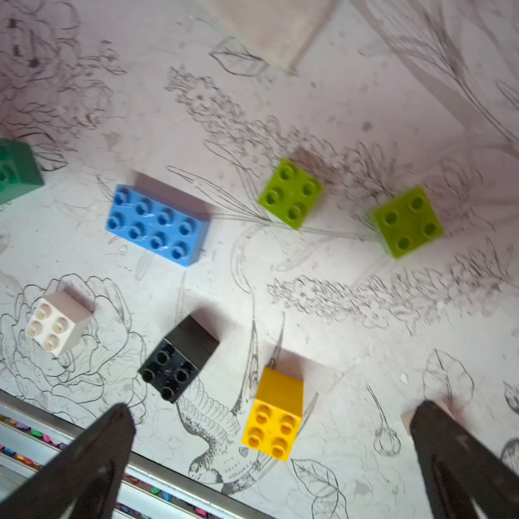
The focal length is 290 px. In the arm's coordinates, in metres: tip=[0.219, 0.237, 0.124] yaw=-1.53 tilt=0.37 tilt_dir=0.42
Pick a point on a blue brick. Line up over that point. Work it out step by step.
Blue brick: at (165, 229)
Going straight down, the gripper lands at: (297, 309)
Gap right in the picture: about -0.088 m
Gap up in the picture: about 0.053 m
Picture right, in the arm's axes = (cos(yaw), sin(yaw)) = (cos(-1.53), sin(-1.53)) = (0.041, -0.999)
Picture up, in the arm's axes = (-sin(yaw), cos(yaw)) = (0.999, 0.041)
Move = gap right * picture right + gap up * picture up = -0.088 * (0.041, -0.999) + 0.053 * (0.999, 0.041) = (0.049, 0.090) m
New position = tip + move = (0.219, 0.237) + (0.049, 0.090) = (0.268, 0.327) m
Length of the move = sqrt(0.049^2 + 0.090^2) = 0.102 m
Lined up before moving (within 0.02 m)? 0.102 >= 0.02, so no
